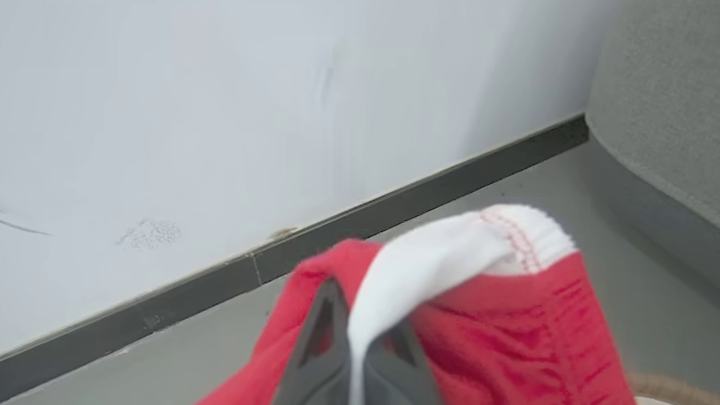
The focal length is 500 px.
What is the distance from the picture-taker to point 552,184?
0.54m

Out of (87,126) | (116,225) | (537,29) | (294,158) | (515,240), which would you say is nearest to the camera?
(515,240)

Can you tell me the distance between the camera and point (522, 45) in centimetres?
44.2

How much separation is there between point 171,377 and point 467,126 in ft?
1.13

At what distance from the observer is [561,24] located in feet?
1.47

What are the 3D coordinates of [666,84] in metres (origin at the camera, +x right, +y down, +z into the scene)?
(0.220, -0.085, 0.350)

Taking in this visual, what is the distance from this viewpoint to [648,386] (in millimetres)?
230

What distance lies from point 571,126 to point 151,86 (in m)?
0.44

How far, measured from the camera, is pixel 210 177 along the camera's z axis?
1.225ft

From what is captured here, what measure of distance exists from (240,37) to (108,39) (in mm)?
78

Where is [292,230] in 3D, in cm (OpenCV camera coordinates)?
(-6.2, 2.6, 44.9)

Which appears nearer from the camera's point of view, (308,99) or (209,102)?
(209,102)

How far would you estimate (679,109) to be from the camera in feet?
1.13

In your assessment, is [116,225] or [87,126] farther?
[116,225]

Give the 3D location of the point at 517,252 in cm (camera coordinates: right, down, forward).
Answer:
(3.4, 1.1, 10.7)

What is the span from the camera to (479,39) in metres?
0.41

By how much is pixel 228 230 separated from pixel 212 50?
15.5 centimetres

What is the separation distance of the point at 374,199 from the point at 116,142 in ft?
0.77

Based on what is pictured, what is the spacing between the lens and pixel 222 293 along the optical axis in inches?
17.48

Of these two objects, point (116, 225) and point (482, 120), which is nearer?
point (116, 225)

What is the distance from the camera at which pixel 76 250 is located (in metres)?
0.36

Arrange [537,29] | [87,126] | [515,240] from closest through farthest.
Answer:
[515,240]
[87,126]
[537,29]

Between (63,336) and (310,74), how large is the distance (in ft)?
0.95
